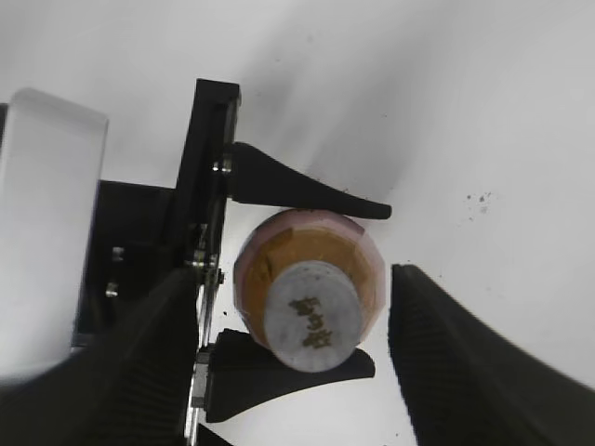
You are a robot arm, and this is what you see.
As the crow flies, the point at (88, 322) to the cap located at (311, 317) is 8.5 cm.
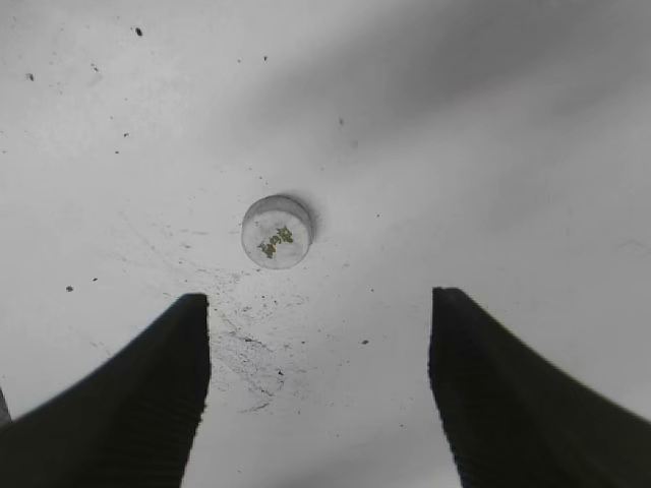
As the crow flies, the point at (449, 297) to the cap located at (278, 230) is 10.2 cm.
